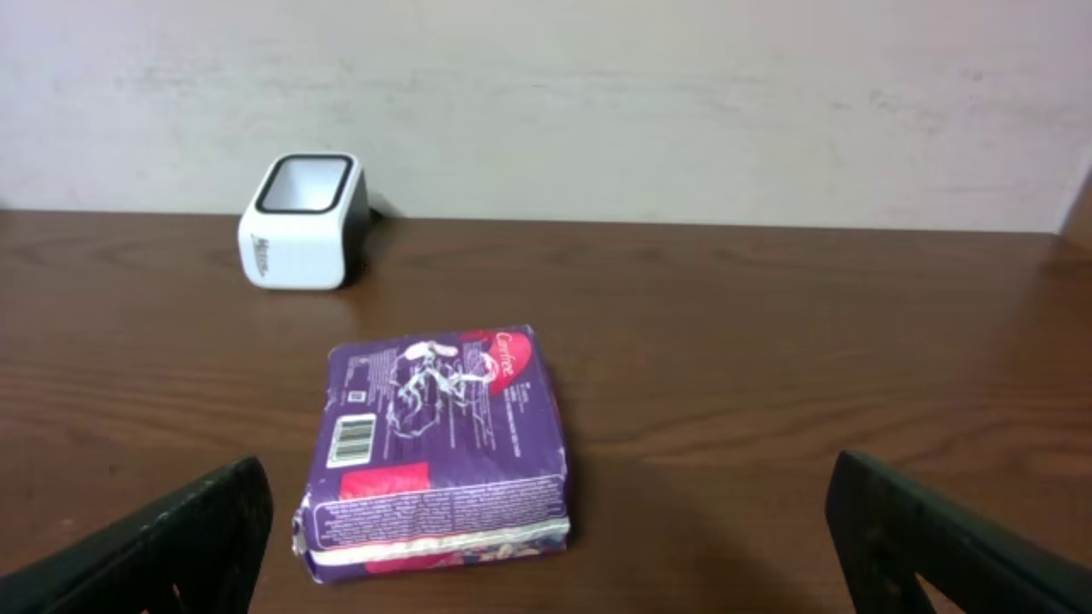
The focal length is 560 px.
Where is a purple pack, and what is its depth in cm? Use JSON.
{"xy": [434, 493], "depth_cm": 22.1}
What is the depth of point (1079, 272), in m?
0.503
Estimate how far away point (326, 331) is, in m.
0.423
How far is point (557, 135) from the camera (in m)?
0.552
